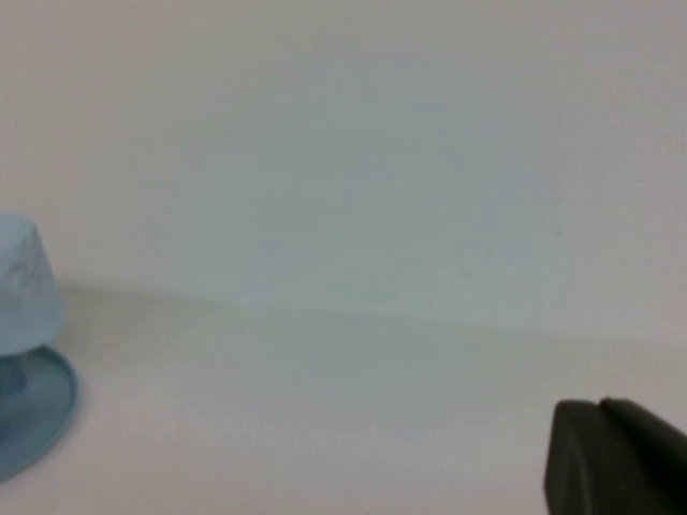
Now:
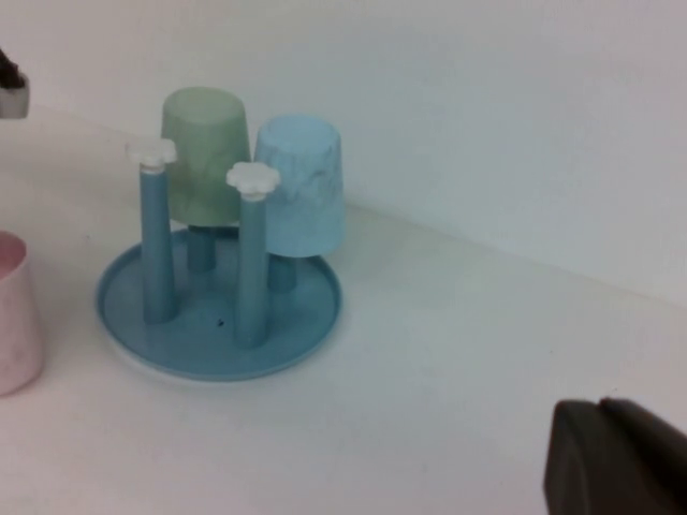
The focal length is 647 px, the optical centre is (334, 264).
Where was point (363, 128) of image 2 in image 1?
[74, 209]
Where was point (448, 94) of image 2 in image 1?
[149, 166]
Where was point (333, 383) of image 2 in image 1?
[78, 473]
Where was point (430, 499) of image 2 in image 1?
out of view
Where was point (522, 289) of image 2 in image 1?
[260, 332]
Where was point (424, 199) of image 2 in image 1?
[153, 266]
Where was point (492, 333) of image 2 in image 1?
[236, 379]
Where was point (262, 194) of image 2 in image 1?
out of view
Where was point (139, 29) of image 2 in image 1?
out of view
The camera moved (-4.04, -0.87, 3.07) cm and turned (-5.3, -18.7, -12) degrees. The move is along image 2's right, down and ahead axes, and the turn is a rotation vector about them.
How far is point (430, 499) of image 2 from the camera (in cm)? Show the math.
In image 1: out of view, so can't triangulate
Estimated depth ≈ 38.4 cm
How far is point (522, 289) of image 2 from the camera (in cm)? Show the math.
In image 1: (260, 332)
Lens distortion: small
Corrected for the turn = (260, 332) rotated by (5.3, 18.7, 12) degrees = (466, 278)
Disparity in x = 466 - 522 = -56 px
Pixels from centre = 466 - 334 = 132 px
Depth = (focal length × move right - pixels from centre × move ahead) / disparity = (647 × (-4.04) - 132 × 3.07) / (-56) = (-2613.88 - 405.24) / (-56) = -3019.12 / (-56) = 53.9 cm
